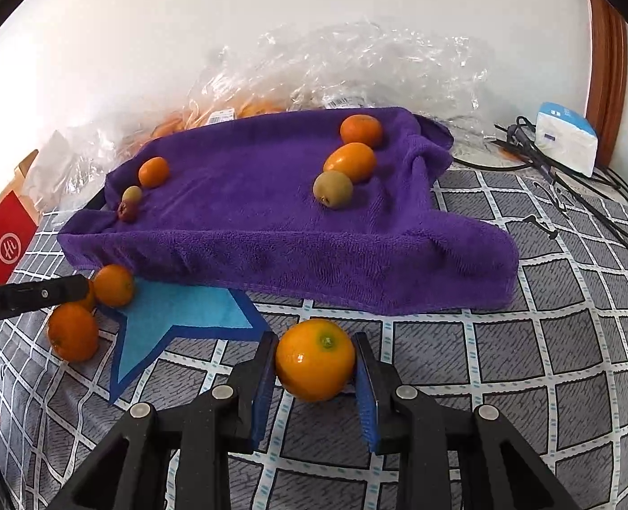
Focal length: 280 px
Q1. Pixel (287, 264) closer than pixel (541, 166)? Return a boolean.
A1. True

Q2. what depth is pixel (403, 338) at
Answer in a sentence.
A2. Its depth is about 123 mm.

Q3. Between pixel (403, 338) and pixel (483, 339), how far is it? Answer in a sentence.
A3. I'd say 42 mm.

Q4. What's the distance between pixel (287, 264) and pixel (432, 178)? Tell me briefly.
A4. Estimated: 121 mm.

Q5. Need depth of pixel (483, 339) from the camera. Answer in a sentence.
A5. Pixel (483, 339) sits about 112 mm away.

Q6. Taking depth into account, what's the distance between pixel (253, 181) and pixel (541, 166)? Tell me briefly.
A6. Roughly 300 mm in a straight line.

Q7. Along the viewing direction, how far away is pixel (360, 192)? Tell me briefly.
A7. 196 mm from the camera.

